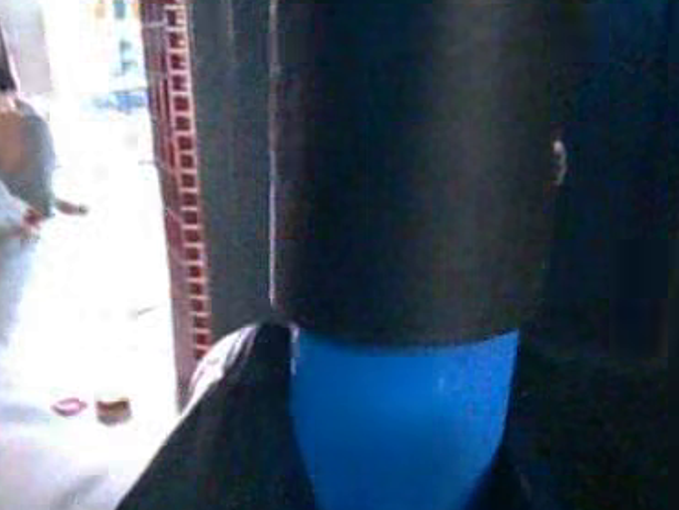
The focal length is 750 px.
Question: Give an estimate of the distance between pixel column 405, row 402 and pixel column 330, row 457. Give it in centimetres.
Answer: 1.0cm

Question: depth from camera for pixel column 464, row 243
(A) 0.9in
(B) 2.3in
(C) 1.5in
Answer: (B)

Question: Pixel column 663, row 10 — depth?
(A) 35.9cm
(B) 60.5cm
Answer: (B)

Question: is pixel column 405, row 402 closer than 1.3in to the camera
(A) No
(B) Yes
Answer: (A)

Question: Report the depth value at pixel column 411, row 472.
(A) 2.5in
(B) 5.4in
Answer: (A)

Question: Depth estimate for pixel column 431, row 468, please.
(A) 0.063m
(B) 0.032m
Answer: (A)

